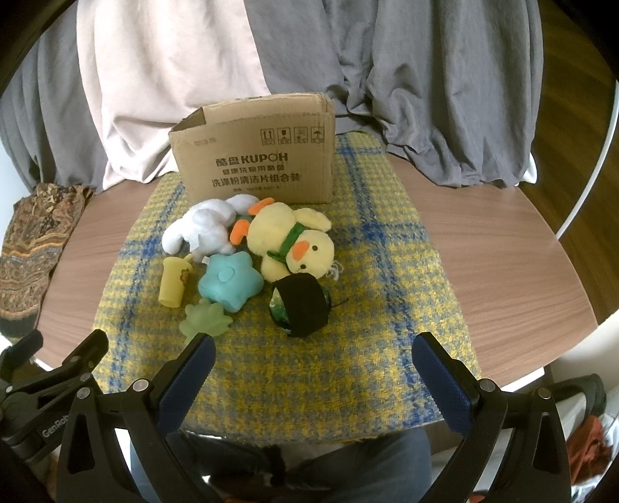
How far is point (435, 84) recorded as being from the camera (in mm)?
380

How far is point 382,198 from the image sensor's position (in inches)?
15.05

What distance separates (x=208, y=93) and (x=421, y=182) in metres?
0.508

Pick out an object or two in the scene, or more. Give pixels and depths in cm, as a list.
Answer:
- teal star toy (229, 280): 25.9 cm
- yellow duck plush (290, 240): 26.1 cm
- pale green frog toy (204, 319): 21.2 cm
- white plush (204, 228): 27.0 cm
- yellow cup (174, 282): 25.5 cm
- round wooden table (503, 252): 32.1 cm

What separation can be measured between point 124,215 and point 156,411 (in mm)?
523

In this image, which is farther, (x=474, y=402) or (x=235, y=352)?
(x=235, y=352)

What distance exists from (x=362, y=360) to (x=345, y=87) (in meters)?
0.529

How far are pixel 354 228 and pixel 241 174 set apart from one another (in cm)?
18.0

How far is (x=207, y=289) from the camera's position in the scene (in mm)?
254

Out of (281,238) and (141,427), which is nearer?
(141,427)

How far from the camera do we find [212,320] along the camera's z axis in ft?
0.696

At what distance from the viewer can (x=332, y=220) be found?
348mm

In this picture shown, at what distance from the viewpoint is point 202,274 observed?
293 mm

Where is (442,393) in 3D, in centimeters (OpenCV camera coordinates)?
(5.0, 4.9, 7.3)

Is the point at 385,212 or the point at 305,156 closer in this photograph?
the point at 305,156

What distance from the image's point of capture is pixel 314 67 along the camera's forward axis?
37.2 centimetres

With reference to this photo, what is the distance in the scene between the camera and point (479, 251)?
0.322 m

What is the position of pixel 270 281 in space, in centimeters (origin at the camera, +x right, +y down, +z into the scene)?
(-5.0, 1.8, 27.6)
